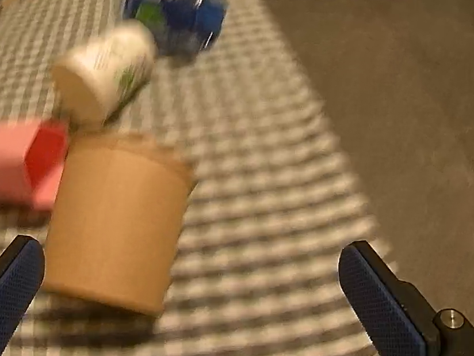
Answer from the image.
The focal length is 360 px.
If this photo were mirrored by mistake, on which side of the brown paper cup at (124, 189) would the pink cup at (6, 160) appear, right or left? right
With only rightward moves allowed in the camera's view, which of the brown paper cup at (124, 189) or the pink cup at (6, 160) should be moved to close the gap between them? the pink cup
